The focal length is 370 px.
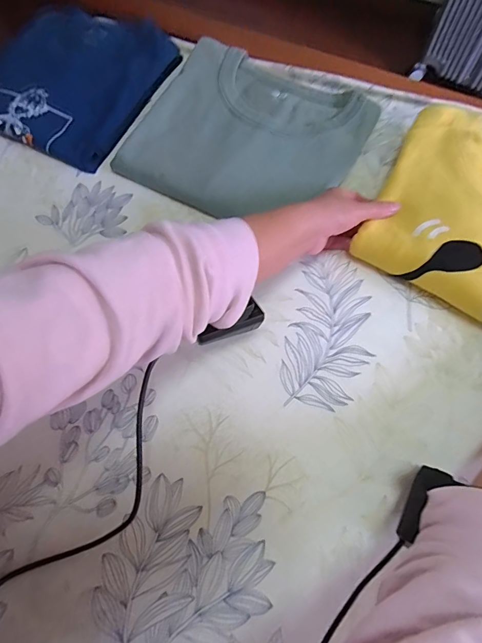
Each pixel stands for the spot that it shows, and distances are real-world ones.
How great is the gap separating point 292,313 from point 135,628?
33.1cm

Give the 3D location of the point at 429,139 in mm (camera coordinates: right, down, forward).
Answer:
(228, -220, 449)

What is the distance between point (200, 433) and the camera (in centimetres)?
37.9

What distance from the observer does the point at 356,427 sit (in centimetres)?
37.7

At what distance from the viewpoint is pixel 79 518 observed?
14.01 inches

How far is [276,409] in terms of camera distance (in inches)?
15.13

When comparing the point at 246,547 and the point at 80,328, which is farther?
the point at 246,547

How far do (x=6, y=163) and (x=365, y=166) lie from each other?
498 millimetres

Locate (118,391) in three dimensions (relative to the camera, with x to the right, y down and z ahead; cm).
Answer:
(-13.1, 7.5, 39.7)

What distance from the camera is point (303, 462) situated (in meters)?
0.37

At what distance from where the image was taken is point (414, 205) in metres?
0.42

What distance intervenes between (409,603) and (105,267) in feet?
0.94

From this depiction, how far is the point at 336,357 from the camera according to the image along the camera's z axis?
1.324 ft

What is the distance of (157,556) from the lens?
0.34m

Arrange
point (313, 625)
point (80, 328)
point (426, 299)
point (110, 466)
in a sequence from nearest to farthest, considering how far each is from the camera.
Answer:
point (80, 328) → point (313, 625) → point (110, 466) → point (426, 299)

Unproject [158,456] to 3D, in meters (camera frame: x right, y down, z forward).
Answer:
(-0.083, 0.135, 0.372)

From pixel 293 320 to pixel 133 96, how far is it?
42.9 cm

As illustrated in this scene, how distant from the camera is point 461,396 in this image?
0.39 m

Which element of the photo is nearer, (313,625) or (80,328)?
(80,328)

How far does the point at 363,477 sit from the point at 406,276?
8.54 inches

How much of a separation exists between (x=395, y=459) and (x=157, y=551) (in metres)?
0.24

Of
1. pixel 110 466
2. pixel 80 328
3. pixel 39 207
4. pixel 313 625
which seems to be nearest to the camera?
pixel 80 328
